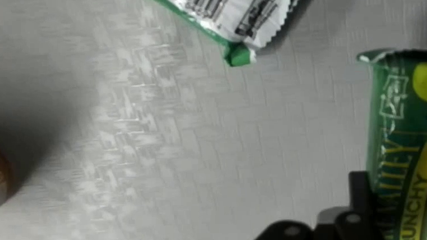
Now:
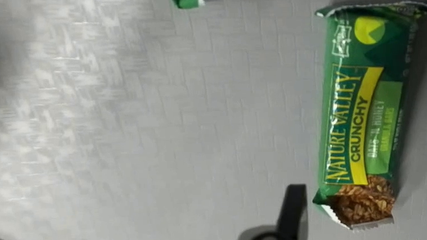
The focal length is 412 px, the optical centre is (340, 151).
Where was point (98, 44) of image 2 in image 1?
[155, 104]
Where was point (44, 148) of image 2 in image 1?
[108, 206]
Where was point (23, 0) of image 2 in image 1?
[87, 68]
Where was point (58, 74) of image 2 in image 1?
[119, 135]
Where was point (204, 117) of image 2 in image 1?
[260, 172]
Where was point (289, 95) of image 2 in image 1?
[347, 145]
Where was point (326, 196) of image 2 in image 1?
out of view
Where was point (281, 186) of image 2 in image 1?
out of view
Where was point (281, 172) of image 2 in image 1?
hidden
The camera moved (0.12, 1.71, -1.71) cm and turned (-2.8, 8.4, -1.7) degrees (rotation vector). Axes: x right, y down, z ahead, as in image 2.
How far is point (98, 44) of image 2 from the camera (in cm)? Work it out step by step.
Same point in image 1: (155, 104)
Lens distortion: small
Without the rotation = (155, 104) rotated by (2.8, -8.4, 1.7) degrees = (77, 72)
Parallax in y = 72 − 44 = 28 px
Pixels from centre = 72 − 151 = -79 px
Depth = (focal length × move down − pixels from centre × move ahead) ÷ parallax = (412 × 1.71 − (-79) × (-1.71)) ÷ 28 = (704.52 − 135.09) ÷ 28 = 569.43 ÷ 28 = 20.3 cm
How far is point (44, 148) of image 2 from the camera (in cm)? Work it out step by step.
Same point in image 1: (108, 206)
Lens distortion: small
Without the rotation = (108, 206) rotated by (2.8, -8.4, 1.7) degrees = (21, 182)
Parallax in y = 182 − 148 = 34 px
Pixels from centre = 182 − 151 = 31 px
Depth = (focal length × move down − pixels from centre × move ahead) ÷ parallax = (412 × 1.71 − 31 × (-1.71)) ÷ 34 = (704.52 − (-53.01)) ÷ 34 = 757.53 ÷ 34 = 22.3 cm
